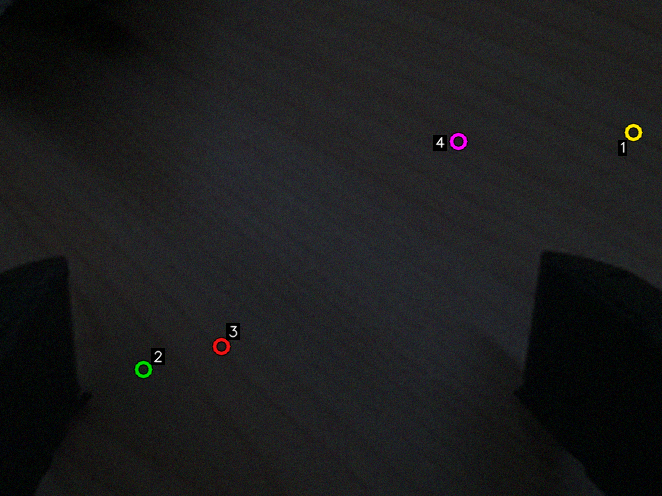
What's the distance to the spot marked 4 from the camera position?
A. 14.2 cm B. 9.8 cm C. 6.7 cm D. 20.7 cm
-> A
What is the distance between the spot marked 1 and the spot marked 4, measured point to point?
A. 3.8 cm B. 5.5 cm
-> A
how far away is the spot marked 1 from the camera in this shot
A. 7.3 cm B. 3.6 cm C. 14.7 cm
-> C
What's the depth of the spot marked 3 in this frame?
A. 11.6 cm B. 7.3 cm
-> A
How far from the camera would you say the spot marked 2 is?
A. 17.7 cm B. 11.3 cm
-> B
